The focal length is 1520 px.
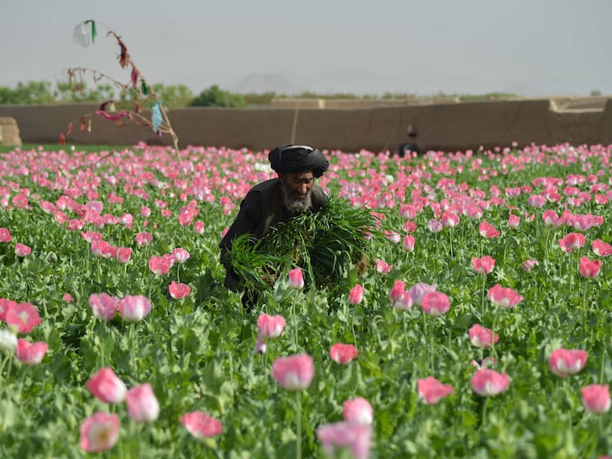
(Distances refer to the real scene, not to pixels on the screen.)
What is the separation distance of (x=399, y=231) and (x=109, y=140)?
1284 inches

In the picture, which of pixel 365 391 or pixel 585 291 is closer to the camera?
pixel 365 391

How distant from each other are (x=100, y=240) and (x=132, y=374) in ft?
9.37

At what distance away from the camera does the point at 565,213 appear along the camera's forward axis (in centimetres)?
885

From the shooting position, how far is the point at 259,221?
7.92m

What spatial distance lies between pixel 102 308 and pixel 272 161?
90.7 inches

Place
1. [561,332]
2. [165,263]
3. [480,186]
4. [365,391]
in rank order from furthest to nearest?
[480,186]
[165,263]
[561,332]
[365,391]

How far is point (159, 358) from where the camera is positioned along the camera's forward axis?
574 cm

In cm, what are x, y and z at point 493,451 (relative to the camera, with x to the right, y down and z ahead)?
(50, 59, 404)

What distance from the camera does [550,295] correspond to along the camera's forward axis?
7835mm

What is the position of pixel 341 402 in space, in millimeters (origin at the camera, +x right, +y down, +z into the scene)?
(116, 568, 4997)

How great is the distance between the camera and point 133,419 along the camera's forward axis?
345cm

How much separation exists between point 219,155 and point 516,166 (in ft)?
27.6

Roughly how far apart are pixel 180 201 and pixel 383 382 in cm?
1118

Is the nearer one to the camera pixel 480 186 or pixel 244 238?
pixel 244 238

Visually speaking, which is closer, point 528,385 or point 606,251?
point 528,385

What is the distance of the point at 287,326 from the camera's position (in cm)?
679

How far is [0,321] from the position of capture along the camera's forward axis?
6.75m

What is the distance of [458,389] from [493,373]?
2.73 ft

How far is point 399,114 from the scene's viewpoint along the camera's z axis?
34.2 meters

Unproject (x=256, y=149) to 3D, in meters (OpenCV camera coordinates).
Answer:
(-1.24, -2.03, 38.58)

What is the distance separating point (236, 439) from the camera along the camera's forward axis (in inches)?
178

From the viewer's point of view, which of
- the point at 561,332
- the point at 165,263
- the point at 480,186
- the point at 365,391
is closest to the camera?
the point at 365,391
